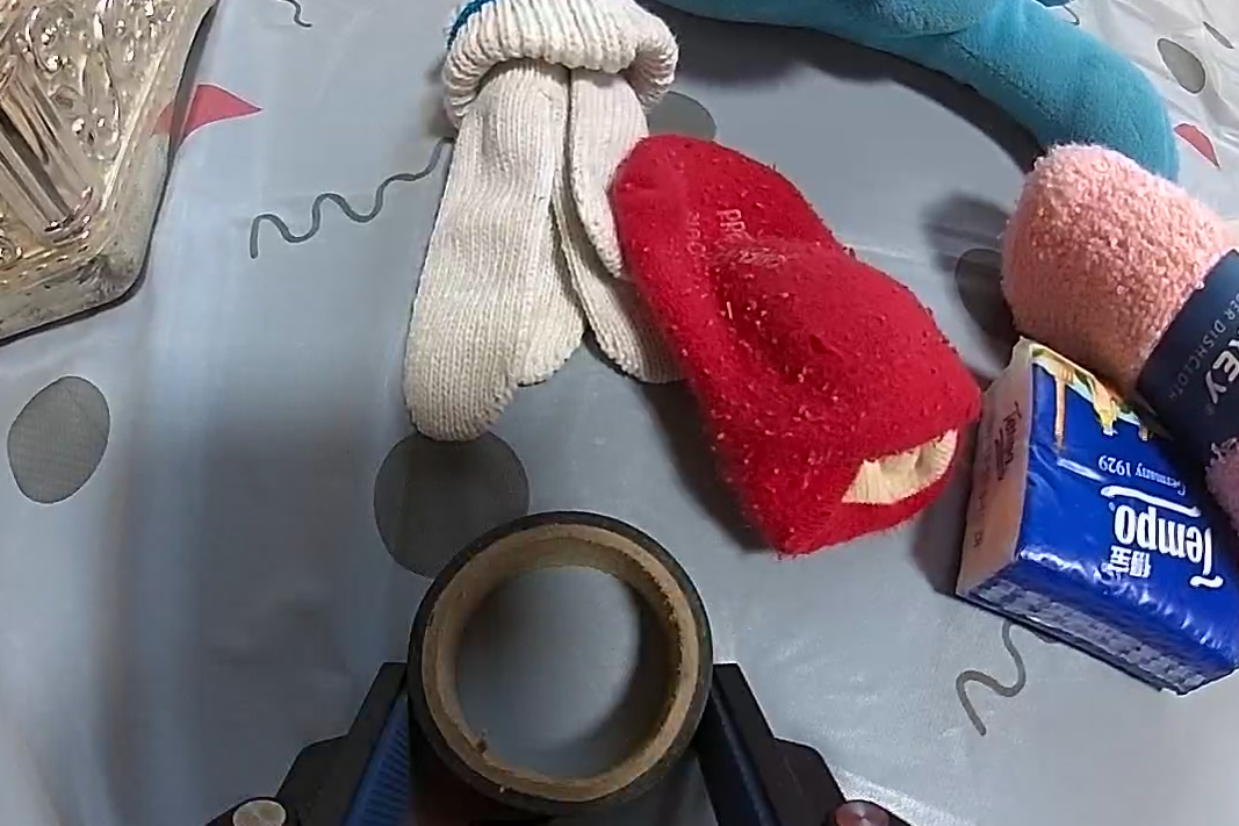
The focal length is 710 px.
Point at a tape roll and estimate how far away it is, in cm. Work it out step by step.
Position in the image: (545, 541)
Edges: (560, 512), (560, 816)
Span in the image = 816 - 512 = 304 px
True span ≈ 5.0 cm
Distance from the camera = focal length · true span / span in the image = 710 · 5.0 / 304 = 11.7 cm
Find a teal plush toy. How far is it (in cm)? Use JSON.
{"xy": [964, 12], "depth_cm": 13.9}
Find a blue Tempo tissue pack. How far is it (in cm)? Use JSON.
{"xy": [1093, 541], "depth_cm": 10.5}
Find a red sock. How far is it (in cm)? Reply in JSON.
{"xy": [821, 374], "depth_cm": 10.8}
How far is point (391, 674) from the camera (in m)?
0.12
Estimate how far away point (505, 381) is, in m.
0.13
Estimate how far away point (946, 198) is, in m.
0.16
